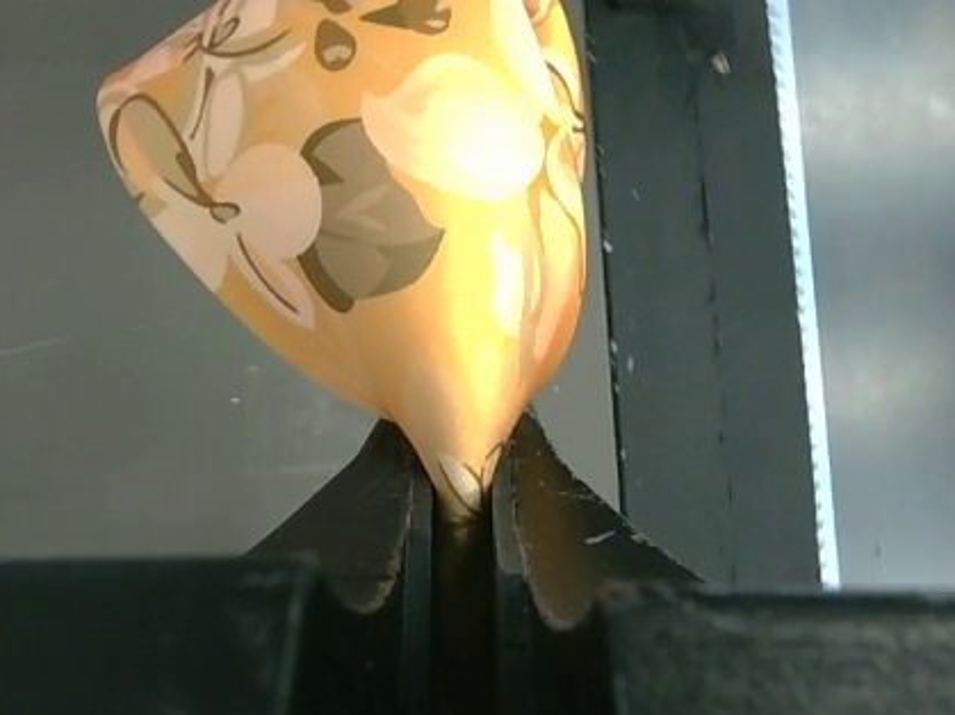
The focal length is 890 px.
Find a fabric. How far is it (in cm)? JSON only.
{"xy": [354, 142], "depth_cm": 9.9}
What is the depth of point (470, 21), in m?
0.10
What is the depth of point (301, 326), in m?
0.11
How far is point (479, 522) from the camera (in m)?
0.09
